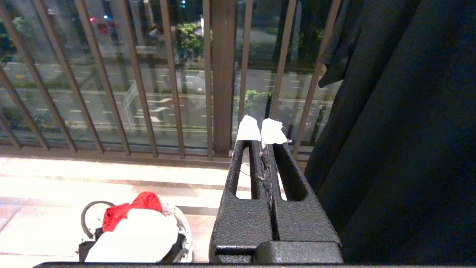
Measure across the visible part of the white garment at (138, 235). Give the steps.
Actual size ~ 24.1 cm
Edge pixels: (101, 235), (177, 235)
Size in pixels = 177 - 101 = 76 px
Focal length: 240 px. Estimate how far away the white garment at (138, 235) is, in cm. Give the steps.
Depth = focal length * actual size / size in pixels = 240 * 24.1 / 76 = 76.1 cm
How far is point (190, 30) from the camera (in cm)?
77.6
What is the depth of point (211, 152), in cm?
110.9
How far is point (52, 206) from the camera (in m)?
1.254
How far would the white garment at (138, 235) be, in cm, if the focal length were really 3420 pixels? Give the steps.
Depth = focal length * actual size / size in pixels = 3420 * 24.1 / 76 = 1084.5 cm
